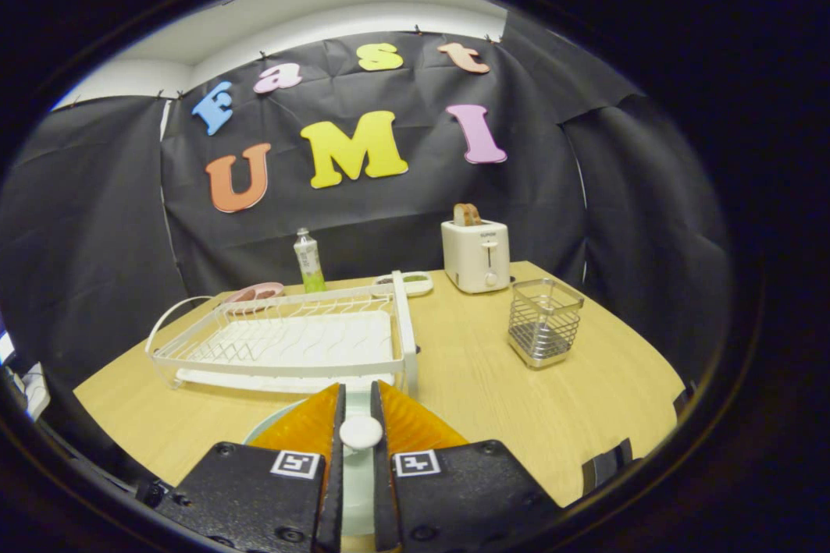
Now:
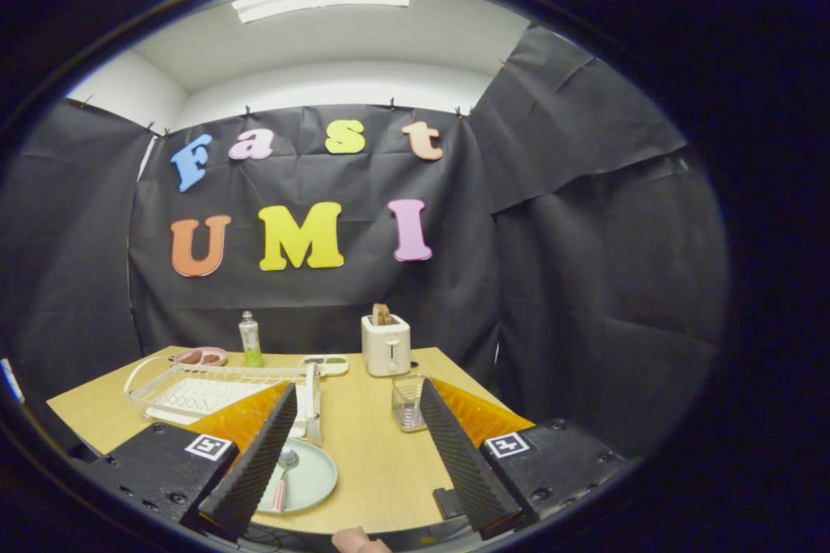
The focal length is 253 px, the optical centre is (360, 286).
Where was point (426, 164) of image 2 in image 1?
[475, 77]
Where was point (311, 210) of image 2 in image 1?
[360, 120]
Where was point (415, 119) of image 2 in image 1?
[448, 41]
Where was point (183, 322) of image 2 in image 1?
[234, 263]
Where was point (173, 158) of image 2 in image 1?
[194, 110]
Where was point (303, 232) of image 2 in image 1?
[355, 142]
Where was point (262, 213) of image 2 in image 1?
[305, 131]
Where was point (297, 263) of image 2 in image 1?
[354, 175]
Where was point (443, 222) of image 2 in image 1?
[510, 129]
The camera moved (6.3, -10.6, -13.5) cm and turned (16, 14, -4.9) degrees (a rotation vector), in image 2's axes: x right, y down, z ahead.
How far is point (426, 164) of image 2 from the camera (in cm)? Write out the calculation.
Match in image 1: (475, 77)
Lens distortion: too large to triangulate
Estimated depth ~ 104.6 cm
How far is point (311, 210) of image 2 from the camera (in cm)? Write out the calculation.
Match in image 1: (360, 120)
Lens distortion: too large to triangulate
Estimated depth ~ 101.1 cm
